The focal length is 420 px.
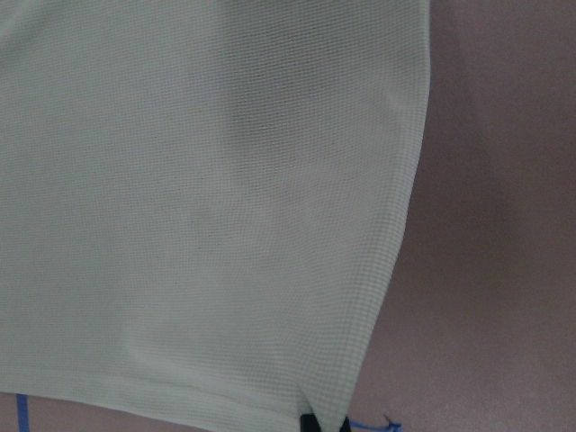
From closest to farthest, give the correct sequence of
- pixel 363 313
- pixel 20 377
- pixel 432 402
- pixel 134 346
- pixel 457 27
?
pixel 363 313 → pixel 457 27 → pixel 432 402 → pixel 134 346 → pixel 20 377

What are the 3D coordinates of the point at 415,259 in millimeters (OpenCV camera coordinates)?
(69, 25, 229)

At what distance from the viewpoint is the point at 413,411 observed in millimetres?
237

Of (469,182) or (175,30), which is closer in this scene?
(469,182)

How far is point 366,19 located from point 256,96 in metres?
0.072

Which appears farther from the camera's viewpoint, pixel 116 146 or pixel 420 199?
pixel 116 146

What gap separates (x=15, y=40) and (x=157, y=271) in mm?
185

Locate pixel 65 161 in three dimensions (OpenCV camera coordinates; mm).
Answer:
(-150, -36, 279)

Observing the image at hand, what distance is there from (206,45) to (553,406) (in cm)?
27.7

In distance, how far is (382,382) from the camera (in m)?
0.240

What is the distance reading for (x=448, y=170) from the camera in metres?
0.221

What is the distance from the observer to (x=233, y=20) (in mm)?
239

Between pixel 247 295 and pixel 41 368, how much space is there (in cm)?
16.9

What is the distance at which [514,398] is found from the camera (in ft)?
0.732

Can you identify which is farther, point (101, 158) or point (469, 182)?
point (101, 158)

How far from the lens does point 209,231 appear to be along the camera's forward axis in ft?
0.832

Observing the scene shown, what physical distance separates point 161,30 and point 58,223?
0.146m

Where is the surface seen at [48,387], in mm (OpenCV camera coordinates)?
(-166, 119, 286)

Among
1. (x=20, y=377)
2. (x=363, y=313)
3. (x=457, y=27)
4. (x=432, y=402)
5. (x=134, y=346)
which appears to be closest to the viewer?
(x=363, y=313)

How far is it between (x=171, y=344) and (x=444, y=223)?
175mm

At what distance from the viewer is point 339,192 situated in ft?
0.713

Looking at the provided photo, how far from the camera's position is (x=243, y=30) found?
0.783 feet

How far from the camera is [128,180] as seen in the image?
270 mm
